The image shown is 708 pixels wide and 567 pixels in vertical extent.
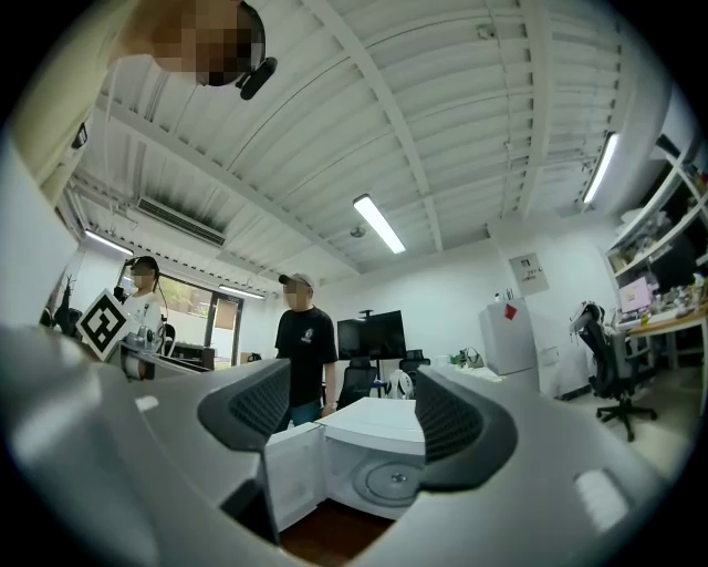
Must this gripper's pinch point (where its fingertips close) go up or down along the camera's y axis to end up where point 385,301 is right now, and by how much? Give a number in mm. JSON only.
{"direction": "down", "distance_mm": 505}

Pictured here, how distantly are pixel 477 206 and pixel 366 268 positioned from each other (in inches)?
101.97

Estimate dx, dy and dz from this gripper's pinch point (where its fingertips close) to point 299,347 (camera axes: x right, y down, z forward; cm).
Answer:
(-32.7, 38.8, 84.0)

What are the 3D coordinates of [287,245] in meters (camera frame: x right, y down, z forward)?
(-1.301, -0.582, 3.099)

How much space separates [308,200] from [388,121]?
1.476 meters

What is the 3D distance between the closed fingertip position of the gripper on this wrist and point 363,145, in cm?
214.2

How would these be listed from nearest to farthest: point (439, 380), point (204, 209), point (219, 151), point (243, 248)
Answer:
point (439, 380)
point (219, 151)
point (204, 209)
point (243, 248)

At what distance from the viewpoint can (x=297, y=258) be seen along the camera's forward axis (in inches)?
136.78

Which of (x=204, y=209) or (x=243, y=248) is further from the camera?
(x=243, y=248)

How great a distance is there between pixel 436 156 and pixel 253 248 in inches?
139.75

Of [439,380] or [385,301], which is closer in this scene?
[439,380]

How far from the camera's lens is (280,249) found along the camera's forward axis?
322.3cm

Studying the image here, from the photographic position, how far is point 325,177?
1962mm

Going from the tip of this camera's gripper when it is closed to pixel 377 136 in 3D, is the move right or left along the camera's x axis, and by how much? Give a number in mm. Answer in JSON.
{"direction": "right", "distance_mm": 271}

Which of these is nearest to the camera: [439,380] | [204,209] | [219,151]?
[439,380]

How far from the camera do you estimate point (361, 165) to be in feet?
6.010

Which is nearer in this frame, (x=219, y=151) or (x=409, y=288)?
(x=219, y=151)

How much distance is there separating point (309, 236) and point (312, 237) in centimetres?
7.3

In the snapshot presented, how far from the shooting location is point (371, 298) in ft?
11.839

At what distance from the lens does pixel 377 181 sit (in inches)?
79.82

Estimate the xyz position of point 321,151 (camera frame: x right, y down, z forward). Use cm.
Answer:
(-37.3, -142.6, 164.5)

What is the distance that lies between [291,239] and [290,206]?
77.3 centimetres

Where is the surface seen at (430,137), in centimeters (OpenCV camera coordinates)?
(88.5, -157.6, 149.4)

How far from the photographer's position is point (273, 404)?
0.065 m

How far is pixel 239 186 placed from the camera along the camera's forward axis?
5.896 ft

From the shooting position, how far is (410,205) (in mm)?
2375

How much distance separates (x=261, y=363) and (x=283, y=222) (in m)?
2.630
